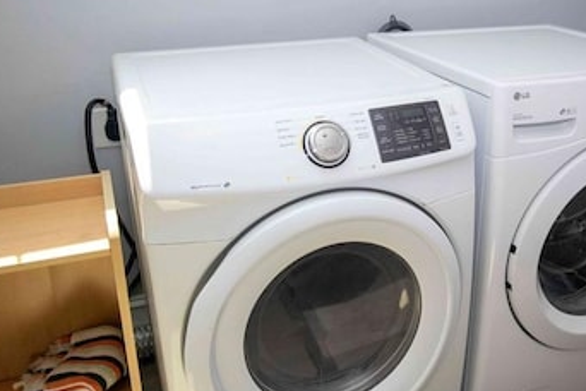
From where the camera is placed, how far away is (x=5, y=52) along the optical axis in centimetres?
156

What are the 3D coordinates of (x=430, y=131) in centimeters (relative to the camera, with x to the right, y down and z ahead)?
(25, -12, 114)

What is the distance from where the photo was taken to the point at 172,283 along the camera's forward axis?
1.07 meters

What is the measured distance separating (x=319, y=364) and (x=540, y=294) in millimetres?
515

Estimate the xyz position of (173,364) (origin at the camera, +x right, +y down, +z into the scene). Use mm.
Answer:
(-198, 287, 1138)

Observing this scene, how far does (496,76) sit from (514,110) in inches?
3.6

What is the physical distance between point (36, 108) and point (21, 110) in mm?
33

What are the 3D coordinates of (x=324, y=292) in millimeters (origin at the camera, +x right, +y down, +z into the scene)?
(64, 187, 1246)

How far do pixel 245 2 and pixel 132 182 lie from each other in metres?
0.69

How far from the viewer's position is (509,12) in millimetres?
1987

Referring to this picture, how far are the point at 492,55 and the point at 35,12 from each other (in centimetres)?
105

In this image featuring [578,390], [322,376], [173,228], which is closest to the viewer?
[173,228]

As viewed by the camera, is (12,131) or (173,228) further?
(12,131)

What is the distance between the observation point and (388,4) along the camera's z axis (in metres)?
1.83

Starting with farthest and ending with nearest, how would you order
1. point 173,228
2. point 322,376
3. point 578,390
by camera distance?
point 578,390
point 322,376
point 173,228

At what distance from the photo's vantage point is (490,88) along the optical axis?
1.18 metres

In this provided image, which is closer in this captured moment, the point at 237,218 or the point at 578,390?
the point at 237,218

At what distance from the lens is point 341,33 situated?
5.96 feet

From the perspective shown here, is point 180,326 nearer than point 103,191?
Yes

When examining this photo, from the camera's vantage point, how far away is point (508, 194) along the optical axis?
1.22 m

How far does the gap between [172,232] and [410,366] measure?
0.58 metres

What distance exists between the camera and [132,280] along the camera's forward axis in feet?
5.99

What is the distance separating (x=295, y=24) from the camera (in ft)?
5.76
